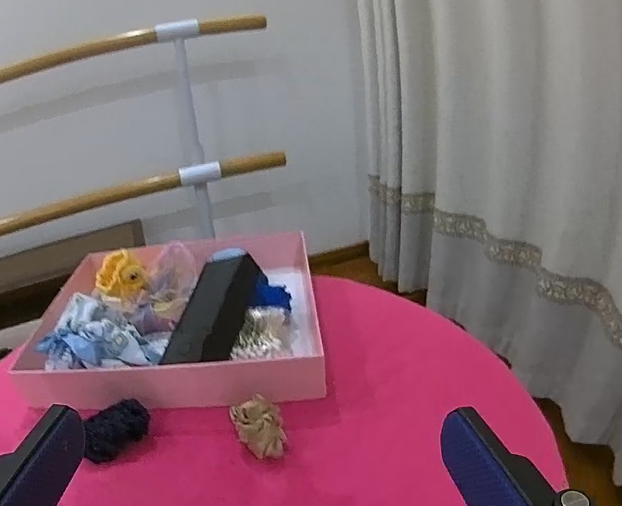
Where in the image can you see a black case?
(212, 317)

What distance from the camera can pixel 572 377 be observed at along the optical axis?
1.03m

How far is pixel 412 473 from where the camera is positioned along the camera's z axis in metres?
0.27

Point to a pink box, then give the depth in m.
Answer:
(183,386), 0.325 m

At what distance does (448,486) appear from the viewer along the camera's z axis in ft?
0.84

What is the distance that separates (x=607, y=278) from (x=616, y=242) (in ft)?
0.33

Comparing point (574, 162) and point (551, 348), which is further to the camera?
point (551, 348)

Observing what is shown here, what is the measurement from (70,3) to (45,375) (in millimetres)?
1445

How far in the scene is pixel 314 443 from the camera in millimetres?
302

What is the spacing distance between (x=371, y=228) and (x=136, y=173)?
3.432 feet

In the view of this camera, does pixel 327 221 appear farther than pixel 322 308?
Yes

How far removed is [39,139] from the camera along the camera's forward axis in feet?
4.27

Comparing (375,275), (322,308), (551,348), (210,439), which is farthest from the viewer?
(375,275)

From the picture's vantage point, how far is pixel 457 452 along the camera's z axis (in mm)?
98

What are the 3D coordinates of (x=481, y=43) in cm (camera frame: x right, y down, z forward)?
(51.7, -62.1, 108.7)

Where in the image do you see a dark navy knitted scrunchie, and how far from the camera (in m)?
(117, 429), 0.288 m

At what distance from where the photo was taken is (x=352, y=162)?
193.0cm

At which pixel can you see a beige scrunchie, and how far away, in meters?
(260, 428), 0.290 meters

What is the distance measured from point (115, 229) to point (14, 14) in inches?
37.08

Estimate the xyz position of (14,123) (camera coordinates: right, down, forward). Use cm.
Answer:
(-105.6, -50.4, 123.2)

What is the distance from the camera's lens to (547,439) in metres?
0.28
